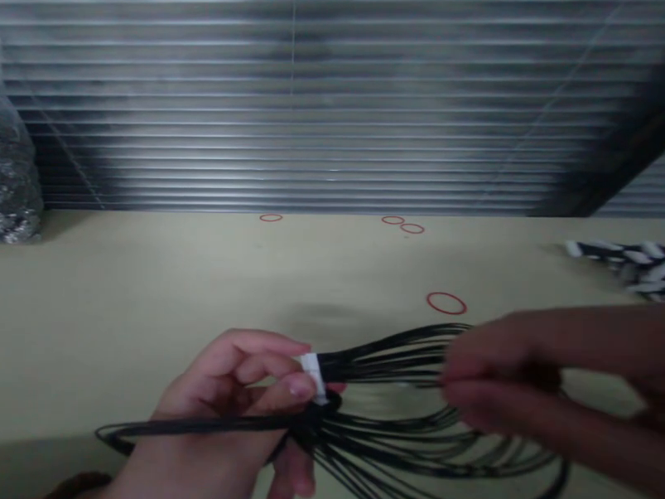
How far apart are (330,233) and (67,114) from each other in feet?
1.538

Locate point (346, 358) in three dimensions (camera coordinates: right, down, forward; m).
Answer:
(0.006, 0.075, 0.140)

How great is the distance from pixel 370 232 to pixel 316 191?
0.442 feet

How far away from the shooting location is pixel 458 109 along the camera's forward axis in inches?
16.85

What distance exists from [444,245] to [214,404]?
1.258 feet

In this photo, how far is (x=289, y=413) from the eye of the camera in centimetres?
11.9

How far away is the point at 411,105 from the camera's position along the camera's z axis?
0.411 meters

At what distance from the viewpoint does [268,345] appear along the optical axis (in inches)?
5.22

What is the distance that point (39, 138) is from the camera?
0.328m

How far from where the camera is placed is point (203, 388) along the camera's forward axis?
11.7cm

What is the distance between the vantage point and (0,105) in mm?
239

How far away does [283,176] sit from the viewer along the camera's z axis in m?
0.445

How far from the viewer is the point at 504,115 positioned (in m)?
0.449

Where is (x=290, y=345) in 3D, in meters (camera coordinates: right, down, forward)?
(-0.023, 0.066, 0.134)

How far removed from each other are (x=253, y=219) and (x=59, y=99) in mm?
362

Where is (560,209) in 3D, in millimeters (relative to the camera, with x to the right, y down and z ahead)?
(385, -93, 560)
